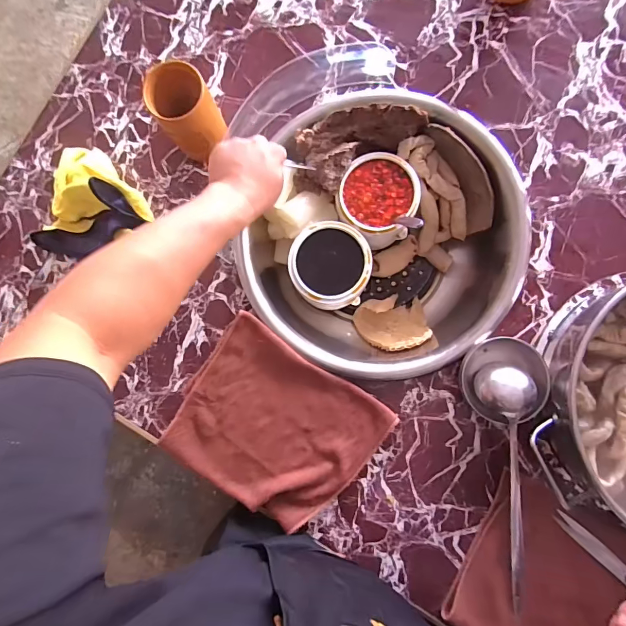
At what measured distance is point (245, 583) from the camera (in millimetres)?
259

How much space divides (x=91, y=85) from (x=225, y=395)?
0.570m

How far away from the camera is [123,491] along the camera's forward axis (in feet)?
4.695

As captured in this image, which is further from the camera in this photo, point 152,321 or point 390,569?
point 390,569

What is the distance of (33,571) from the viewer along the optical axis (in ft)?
0.513

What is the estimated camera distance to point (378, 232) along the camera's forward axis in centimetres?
59.1

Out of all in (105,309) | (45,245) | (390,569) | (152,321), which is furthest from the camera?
(45,245)

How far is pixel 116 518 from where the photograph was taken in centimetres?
140.6

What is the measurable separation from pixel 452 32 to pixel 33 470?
0.762m

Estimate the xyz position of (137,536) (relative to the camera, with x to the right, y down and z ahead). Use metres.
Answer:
(-0.626, 0.795, 1.381)

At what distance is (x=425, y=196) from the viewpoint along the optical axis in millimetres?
629

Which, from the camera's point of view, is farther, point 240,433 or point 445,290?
point 445,290

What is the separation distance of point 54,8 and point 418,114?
1923mm

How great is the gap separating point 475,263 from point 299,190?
0.316 meters

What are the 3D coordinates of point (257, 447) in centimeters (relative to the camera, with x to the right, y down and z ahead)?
(-8.4, 20.3, 58.4)

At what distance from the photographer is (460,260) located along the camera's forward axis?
2.235 feet

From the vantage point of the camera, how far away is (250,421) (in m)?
0.590

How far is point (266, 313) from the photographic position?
1.961 feet

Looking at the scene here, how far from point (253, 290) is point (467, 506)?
45.1 centimetres

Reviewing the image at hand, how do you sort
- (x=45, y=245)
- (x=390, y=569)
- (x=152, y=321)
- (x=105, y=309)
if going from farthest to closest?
(x=45, y=245) > (x=390, y=569) > (x=152, y=321) > (x=105, y=309)

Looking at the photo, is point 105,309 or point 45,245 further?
point 45,245

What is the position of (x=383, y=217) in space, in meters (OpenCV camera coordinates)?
(0.108, -0.146, 0.591)

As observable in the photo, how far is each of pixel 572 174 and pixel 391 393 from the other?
42.8 cm
